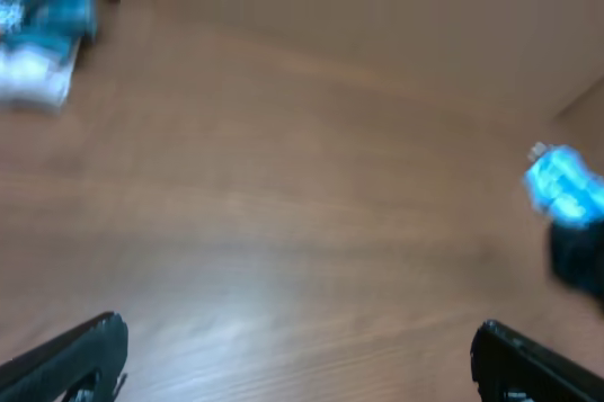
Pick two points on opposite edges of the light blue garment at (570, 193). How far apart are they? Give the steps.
Real size ≈ 17.1 cm
Endpoints: (536, 161), (599, 220)
Apparent size = sqrt((599 - 536)^2 + (220 - 161)^2) = 86 px
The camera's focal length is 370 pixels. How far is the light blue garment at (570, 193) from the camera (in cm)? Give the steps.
Distance from the camera = focal length * real size / apparent size = 370 * 17.1 / 86 = 73.6 cm
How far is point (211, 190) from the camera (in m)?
0.448
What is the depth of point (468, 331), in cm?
47.6
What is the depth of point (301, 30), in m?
0.695
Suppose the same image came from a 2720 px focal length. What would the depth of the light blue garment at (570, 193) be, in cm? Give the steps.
Distance from the camera = focal length * real size / apparent size = 2720 * 17.1 / 86 = 540.8 cm
